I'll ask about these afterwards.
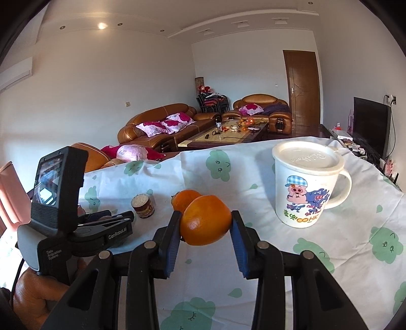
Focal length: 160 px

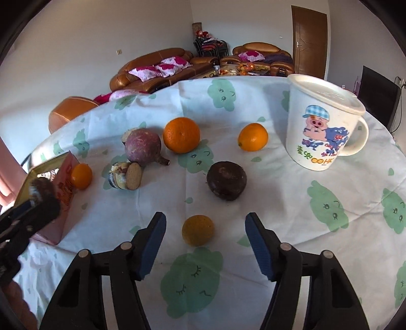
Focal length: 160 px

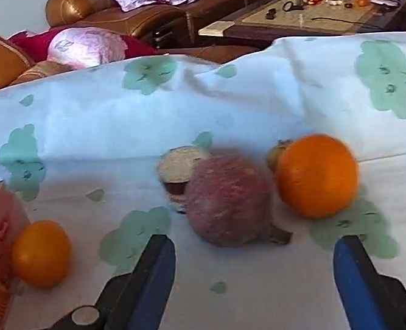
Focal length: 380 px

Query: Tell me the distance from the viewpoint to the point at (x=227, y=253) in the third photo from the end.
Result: 0.17 m.
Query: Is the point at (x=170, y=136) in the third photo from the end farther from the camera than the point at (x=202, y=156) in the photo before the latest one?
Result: Yes.
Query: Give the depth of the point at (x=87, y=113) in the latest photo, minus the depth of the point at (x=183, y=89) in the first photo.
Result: -3.37 m.
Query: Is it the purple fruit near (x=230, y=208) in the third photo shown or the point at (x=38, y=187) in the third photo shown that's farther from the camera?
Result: The point at (x=38, y=187) in the third photo shown.
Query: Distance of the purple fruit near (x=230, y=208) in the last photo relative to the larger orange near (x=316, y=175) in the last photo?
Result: 0.05 m.
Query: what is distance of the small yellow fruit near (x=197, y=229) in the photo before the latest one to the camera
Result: 0.12 m.
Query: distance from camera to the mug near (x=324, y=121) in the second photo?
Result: 0.11 m.
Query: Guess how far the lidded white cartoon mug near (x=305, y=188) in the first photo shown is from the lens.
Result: 0.14 m.
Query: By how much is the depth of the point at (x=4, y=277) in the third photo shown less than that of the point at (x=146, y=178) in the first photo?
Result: 0.08 m.
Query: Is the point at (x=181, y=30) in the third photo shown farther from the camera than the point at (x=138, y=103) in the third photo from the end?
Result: No.
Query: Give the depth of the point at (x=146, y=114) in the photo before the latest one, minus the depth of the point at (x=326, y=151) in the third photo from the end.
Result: 0.06 m.
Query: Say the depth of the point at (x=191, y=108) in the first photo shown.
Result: 3.66 m.
